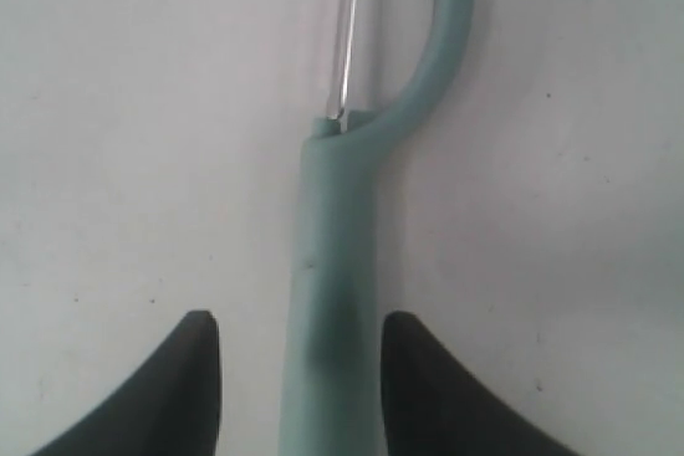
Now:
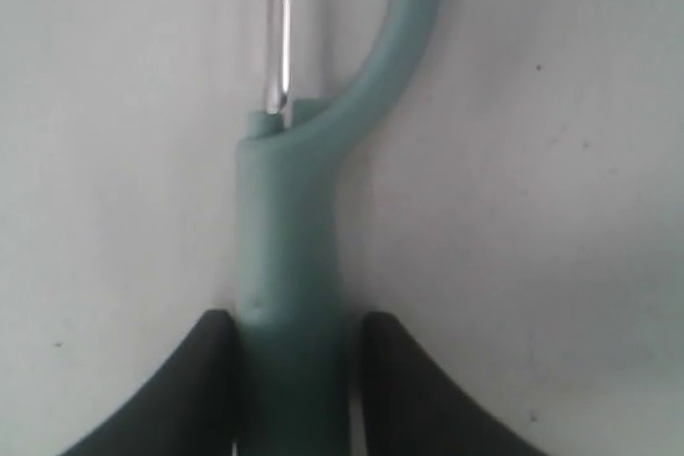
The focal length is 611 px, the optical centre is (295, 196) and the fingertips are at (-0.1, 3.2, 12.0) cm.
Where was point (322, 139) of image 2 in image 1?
[370, 141]
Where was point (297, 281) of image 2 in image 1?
[344, 254]
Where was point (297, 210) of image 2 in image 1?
[348, 196]
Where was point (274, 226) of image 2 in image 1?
[328, 209]
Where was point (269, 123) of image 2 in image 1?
[329, 127]
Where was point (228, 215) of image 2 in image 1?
[290, 205]
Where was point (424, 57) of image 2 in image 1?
[453, 85]
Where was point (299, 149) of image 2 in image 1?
[352, 148]
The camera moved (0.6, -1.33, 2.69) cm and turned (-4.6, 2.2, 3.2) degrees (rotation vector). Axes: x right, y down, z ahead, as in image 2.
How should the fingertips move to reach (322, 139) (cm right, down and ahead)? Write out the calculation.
Same point in image 1: (370, 141)
Lens distortion: small
Without the rotation = (370, 141) rotated by (4.6, -2.2, -3.2) degrees = (342, 88)
Parallax in y = 88 − 139 = -51 px
Pixels from centre = 88 − 196 = -108 px
Depth = (focal length × move down − pixels from centre × move ahead) ÷ parallax = (611 × (-1.33) − (-108) × 2.69) ÷ (-51) = (-812.63 − (-290.52)) ÷ (-51) = -522.11 ÷ (-51) = 10.2 cm
Right of the camera = (x − centre x) × depth ÷ focal length = (322 − 295) × 10.2 ÷ 611 = 0.5 cm
Down from the camera = (y − centre y) × depth ÷ focal length = (139 − 196) × 10.2 ÷ 611 = -1.0 cm
Offset = (right, down, depth) − fingertips = (0.5, -1.0, 10.2) − (-0.1, 3.2, 12.0) = (0.6, -4.2, -1.8) cm
Between the fingers? no
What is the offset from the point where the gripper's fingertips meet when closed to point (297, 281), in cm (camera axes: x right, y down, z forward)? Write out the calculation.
Same point in image 1: (344, 254)
Lens distortion: small
Without the rotation = (344, 254) rotated by (4.6, -2.2, -3.2) degrees = (322, 203)
Parallax in y = 203 − 281 = -78 px
Pixels from centre = 203 − 196 = 7 px
Depth = (focal length × move down − pixels from centre × move ahead) ÷ parallax = (611 × (-1.33) − 7 × 2.69) ÷ (-78) = (-812.63 − 18.83) ÷ (-78) = -831.46 ÷ (-78) = 10.7 cm
Right of the camera = (x − centre x) × depth ÷ focal length = (297 − 295) × 10.7 ÷ 611 = 0.0 cm
Down from the camera = (y − centre y) × depth ÷ focal length = (281 − 196) × 10.7 ÷ 611 = 1.5 cm
Offset = (right, down, depth) − fingertips = (0.0, 1.5, 10.7) − (-0.1, 3.2, 12.0) = (0.1, -1.7, -1.3) cm
Between the fingers? no
